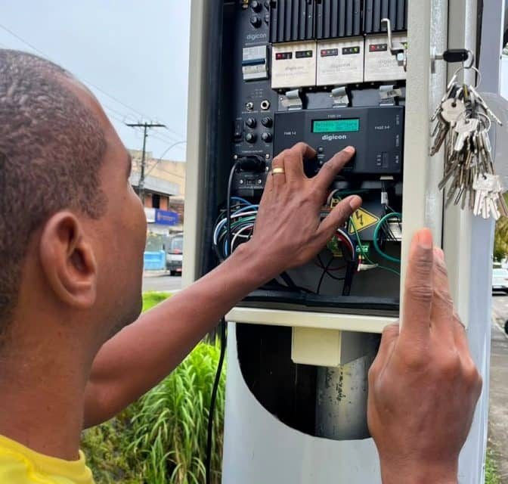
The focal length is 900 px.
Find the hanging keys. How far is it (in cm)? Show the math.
Pixel: (468, 150)
Endpoints: (456, 72), (483, 217)
Span in the image = √((483 - 456)² + (217 - 72)²) = 147 px
Actual span ≈ 19.3 cm
Depth = focal length × actual span / span in the image = 900 × 19.3 / 147 = 118.2 cm
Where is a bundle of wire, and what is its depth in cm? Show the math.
Pixel: (236, 226)
Endpoints: (218, 255), (249, 202)
Span in the image = √((249 - 218)² + (255 - 202)²) = 61 px
Actual span ≈ 10.1 cm
Depth = focal length × actual span / span in the image = 900 × 10.1 / 61 = 149.0 cm
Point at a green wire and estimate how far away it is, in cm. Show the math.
Pixel: (365, 254)
Endpoints: (349, 217), (398, 275)
Span in the image = √((398 - 349)² + (275 - 217)²) = 76 px
Actual span ≈ 11.9 cm
Depth = focal length × actual span / span in the image = 900 × 11.9 / 76 = 140.9 cm
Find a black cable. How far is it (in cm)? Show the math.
Pixel: (223, 340)
Endpoints: (207, 483), (236, 161)
Span in the image = √((236 - 207)² + (483 - 161)²) = 323 px
Actual span ≈ 56.8 cm
Depth = focal length × actual span / span in the image = 900 × 56.8 / 323 = 158.3 cm
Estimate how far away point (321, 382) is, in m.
1.571
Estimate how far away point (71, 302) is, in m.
0.991
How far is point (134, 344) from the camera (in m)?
1.392
